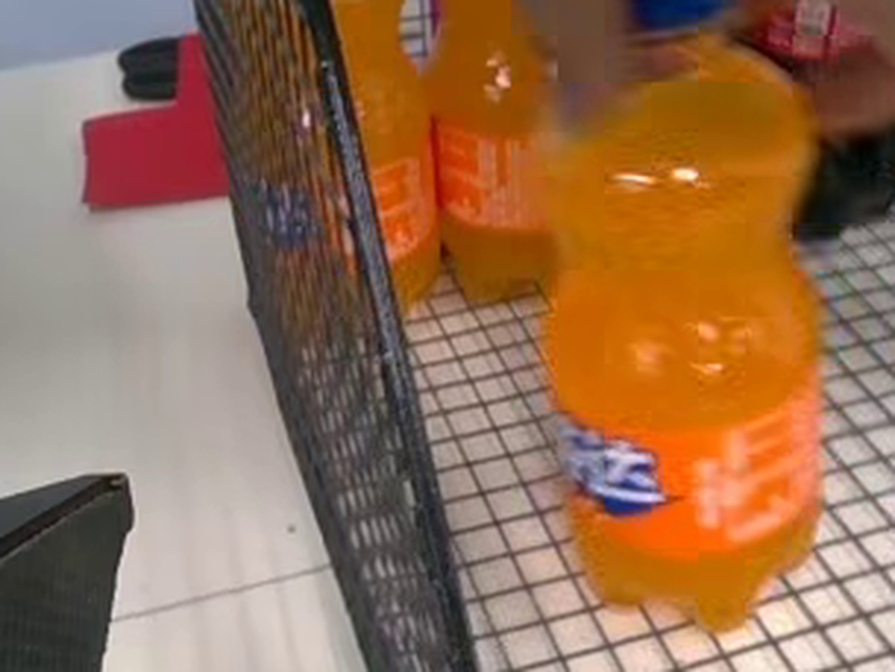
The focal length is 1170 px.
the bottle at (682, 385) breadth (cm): 6
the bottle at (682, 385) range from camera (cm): 24
